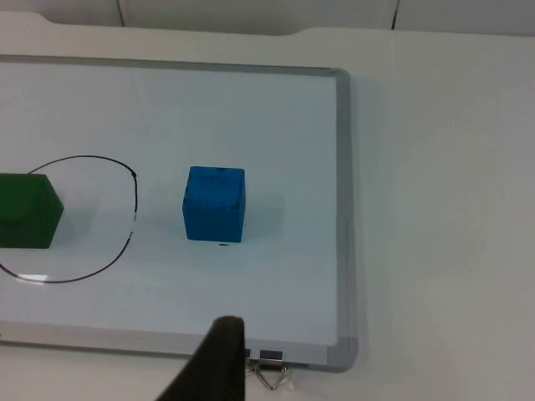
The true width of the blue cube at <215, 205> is 5 cm.
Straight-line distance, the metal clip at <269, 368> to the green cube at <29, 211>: 24 cm.
